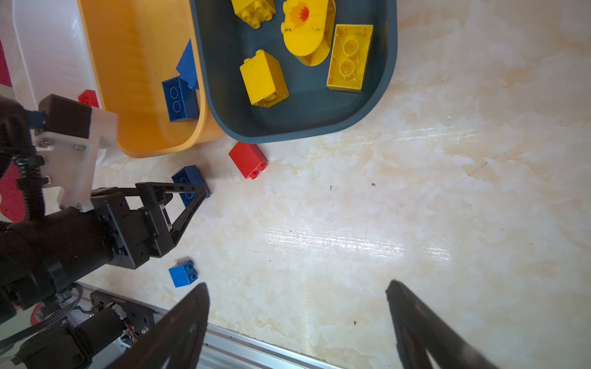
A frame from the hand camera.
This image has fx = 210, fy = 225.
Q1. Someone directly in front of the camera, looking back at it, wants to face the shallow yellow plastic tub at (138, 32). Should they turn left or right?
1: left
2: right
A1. 2: right

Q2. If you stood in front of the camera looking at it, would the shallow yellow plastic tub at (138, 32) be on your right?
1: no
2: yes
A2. 2: yes

